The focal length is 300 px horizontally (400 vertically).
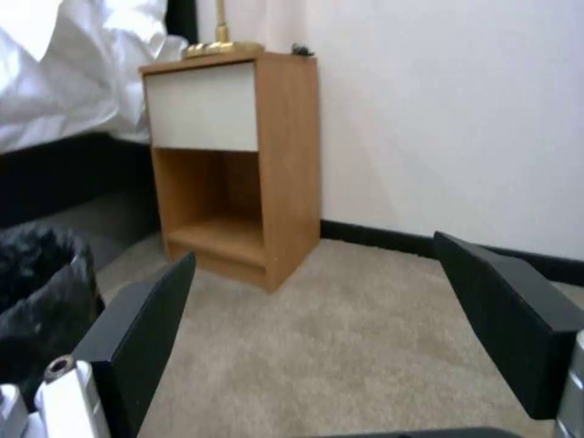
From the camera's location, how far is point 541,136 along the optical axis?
2.243 ft

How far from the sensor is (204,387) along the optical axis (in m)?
0.528

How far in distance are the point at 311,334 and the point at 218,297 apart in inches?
10.42

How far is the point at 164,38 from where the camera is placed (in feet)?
3.145

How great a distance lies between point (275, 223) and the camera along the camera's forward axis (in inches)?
29.52

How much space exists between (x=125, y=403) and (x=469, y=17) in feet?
2.837

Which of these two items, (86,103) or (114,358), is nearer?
(114,358)

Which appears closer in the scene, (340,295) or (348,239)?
(340,295)

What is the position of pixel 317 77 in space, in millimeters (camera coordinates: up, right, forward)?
(313, 80, 909)

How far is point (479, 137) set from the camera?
743mm

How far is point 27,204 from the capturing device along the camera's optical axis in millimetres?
686

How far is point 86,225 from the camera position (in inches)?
33.82

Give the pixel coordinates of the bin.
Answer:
[42,292]

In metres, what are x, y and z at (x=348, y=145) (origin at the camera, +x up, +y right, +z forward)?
(0.158, 0.174, 0.910)

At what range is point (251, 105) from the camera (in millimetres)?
659

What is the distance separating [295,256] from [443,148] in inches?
17.70

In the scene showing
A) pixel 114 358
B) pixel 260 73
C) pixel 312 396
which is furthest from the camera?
pixel 260 73

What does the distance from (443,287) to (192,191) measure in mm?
767
